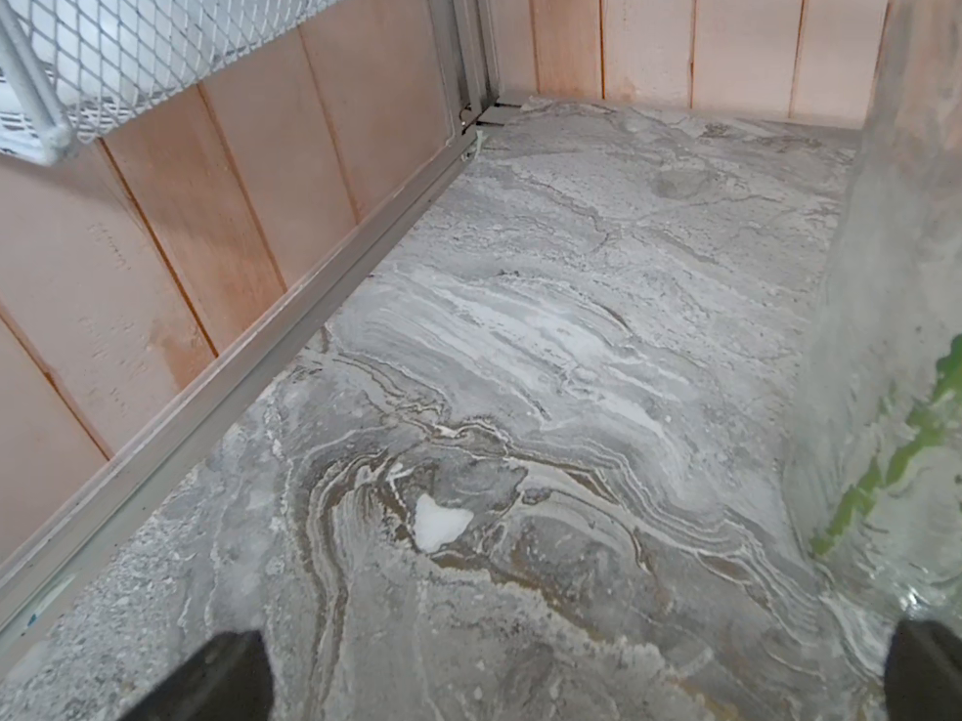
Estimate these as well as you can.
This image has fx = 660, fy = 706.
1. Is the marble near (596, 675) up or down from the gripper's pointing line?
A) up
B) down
B)
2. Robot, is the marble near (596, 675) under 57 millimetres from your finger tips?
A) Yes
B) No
B)
